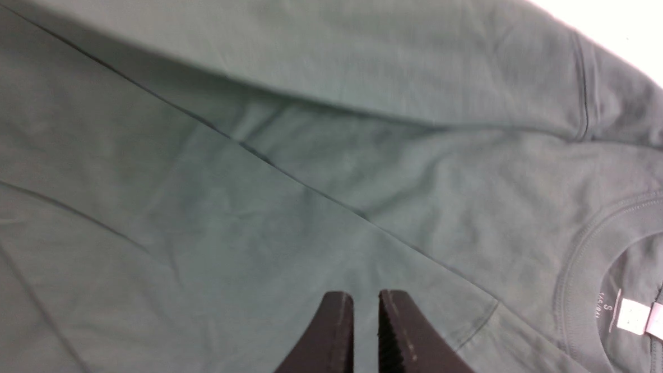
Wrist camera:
distance camera the spot at (x=156, y=365)
[a] 34.5 centimeters
[b] 21.0 centimeters
Answer: [a]
i need the depth for the spot at (x=110, y=94)
[a] 72.4 centimeters
[b] 39.8 centimeters
Answer: [b]
Which one is less deep in the scene, the spot at (x=496, y=289) or the spot at (x=185, y=28)?
[a] the spot at (x=185, y=28)
[b] the spot at (x=496, y=289)
Answer: [b]
depth of the spot at (x=482, y=313)
[a] 18.2 centimeters
[b] 33.8 centimeters
[c] 9.8 centimeters
Answer: [b]
Need to know the nearer one: the spot at (x=513, y=328) or the spot at (x=145, y=166).
[a] the spot at (x=513, y=328)
[b] the spot at (x=145, y=166)
Answer: [a]
